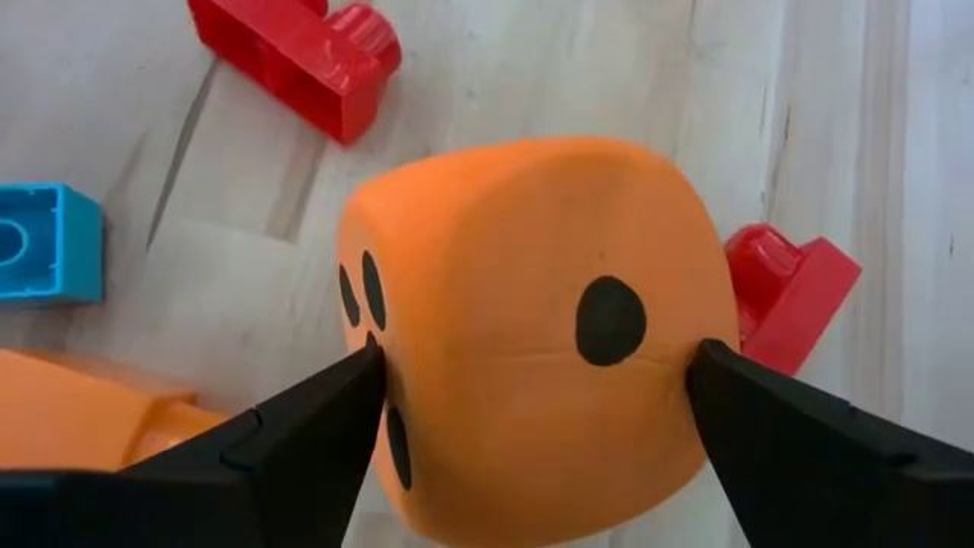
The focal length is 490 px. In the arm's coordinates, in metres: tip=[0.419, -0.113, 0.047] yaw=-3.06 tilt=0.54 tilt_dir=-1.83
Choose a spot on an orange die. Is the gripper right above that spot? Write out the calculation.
Orange die: at (524, 329)
Spot straight below the gripper: (537, 364)
Offset right in the picture ≈ -0.008 m
Offset up in the picture ≈ 0.007 m
Picture right, in the arm's axes = (cos(yaw), sin(yaw)) = (cos(-3.06), sin(-3.06)) = (-0.997, -0.082)
Picture up, in the arm's axes = (-sin(yaw), cos(yaw)) = (0.082, -0.997)
Move = offset right · picture right + offset up · picture up = -0.008 · (-0.997, -0.082) + 0.007 · (0.082, -0.997) = (0.009, -0.006) m
Target = tip + move = (0.419, -0.113) + (0.009, -0.006) = (0.428, -0.119) m
Distance to move = √(0.009² + (-0.006)²) = 0.011 m
Lined up (within 0.02 m)? 0.011 < 0.02, so yes
